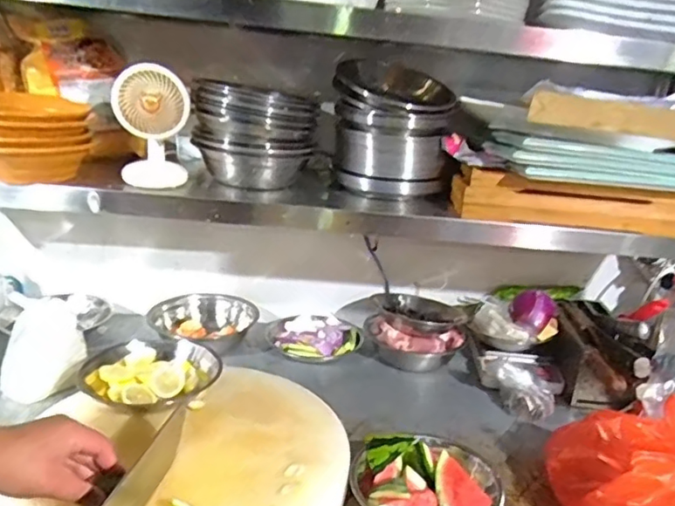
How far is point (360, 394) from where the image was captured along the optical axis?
3.446 ft

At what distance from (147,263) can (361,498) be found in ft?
2.298

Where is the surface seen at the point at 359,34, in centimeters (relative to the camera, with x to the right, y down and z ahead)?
(3.3, -31.0, 82.5)

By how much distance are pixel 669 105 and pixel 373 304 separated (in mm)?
637

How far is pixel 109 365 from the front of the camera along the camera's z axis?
2.821ft

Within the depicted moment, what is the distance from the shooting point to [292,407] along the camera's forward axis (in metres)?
0.837

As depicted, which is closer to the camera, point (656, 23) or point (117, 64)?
point (656, 23)

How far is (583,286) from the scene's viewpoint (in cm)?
127.2

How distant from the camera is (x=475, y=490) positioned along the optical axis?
0.671m

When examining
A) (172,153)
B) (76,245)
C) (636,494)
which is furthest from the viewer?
(76,245)

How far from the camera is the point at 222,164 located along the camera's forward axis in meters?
0.921

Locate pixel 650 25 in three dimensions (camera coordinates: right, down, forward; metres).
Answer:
(0.477, -0.347, 0.852)

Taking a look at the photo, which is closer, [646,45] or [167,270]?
[646,45]

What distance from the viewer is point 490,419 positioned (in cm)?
96.2

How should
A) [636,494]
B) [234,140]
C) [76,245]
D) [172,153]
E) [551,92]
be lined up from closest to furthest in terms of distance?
1. [636,494]
2. [551,92]
3. [234,140]
4. [172,153]
5. [76,245]

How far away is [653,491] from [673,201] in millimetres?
471

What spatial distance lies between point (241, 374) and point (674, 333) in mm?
680

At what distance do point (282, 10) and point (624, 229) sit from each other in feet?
2.037

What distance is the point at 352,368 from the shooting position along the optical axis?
1.072 metres

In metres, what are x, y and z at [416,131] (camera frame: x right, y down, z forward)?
(0.126, -0.191, 0.899)

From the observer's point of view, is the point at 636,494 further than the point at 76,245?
No

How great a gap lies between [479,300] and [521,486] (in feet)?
1.503

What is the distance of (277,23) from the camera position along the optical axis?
2.818ft
